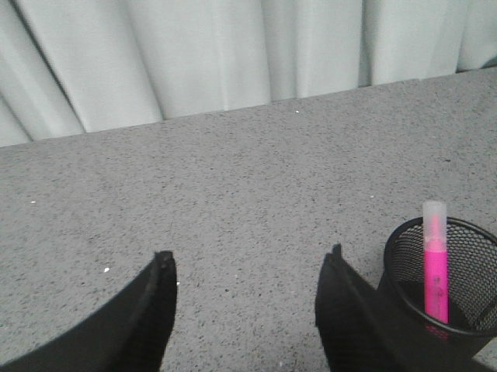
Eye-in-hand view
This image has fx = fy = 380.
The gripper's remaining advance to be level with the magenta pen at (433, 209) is 14.3 cm.
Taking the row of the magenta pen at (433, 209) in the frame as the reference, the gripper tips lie below it.
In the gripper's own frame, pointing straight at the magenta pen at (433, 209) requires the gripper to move down.
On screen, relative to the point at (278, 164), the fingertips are lower.
